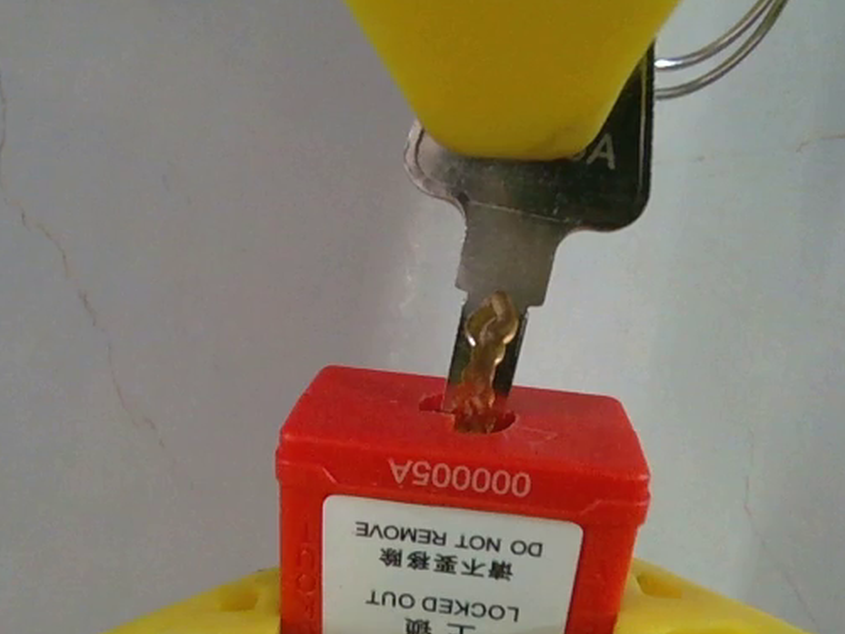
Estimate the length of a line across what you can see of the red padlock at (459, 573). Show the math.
Actual span ≈ 3.6 cm
Opposite edges: (283, 554), (621, 591)
Span in pixels = √((621 - 283)² + (591 - 554)²) = 340 px
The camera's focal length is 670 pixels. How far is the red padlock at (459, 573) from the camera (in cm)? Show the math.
Distance from the camera = focal length · actual span / span in pixels = 670 · 3.6 / 340 = 7.1 cm
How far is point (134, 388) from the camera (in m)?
0.255
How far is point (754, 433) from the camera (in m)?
0.170
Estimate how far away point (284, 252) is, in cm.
23.4
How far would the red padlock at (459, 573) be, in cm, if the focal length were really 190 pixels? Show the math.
Distance from the camera = focal length · actual span / span in pixels = 190 · 3.6 / 340 = 2.0 cm
